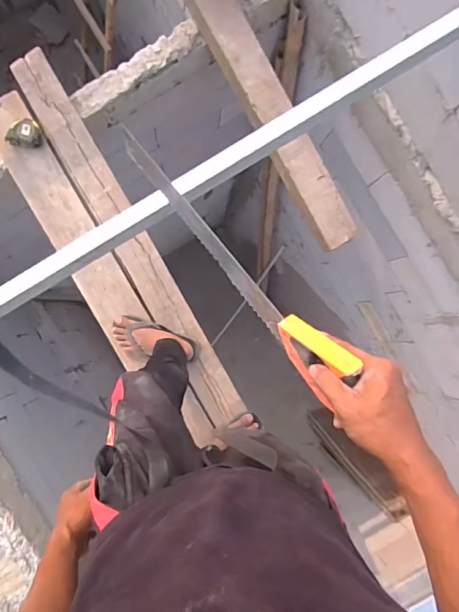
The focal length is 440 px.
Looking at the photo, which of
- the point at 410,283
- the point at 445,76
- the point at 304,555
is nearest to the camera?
the point at 304,555

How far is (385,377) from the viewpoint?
436 millimetres

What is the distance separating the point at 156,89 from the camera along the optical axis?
1.574 metres

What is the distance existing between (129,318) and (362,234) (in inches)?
55.12

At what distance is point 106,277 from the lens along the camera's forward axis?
1.346 m

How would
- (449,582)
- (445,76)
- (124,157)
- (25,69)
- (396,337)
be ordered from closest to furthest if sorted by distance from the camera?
(449,582) < (445,76) < (25,69) < (124,157) < (396,337)

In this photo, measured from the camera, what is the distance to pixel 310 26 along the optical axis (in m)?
1.668

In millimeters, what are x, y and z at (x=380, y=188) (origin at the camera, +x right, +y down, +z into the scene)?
(585, -455, 1841)

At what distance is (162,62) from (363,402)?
147.4cm

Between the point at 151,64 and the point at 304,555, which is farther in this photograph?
the point at 151,64

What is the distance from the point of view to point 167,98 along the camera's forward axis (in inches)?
63.57

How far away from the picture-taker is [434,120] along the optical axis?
1385mm

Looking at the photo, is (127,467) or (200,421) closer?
(127,467)

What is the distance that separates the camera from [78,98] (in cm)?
146.9

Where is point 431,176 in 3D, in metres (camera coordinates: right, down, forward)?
(0.647, -0.413, 1.531)

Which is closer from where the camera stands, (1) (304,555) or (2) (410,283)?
(1) (304,555)

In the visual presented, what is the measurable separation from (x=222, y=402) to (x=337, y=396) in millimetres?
951

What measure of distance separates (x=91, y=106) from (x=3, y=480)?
1301mm

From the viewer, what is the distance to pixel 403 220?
181.8cm

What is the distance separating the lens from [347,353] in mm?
459

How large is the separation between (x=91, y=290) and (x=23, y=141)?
50.1cm

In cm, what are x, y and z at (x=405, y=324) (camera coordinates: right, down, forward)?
(88.4, 10.9, 233.3)

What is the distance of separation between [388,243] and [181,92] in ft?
3.543
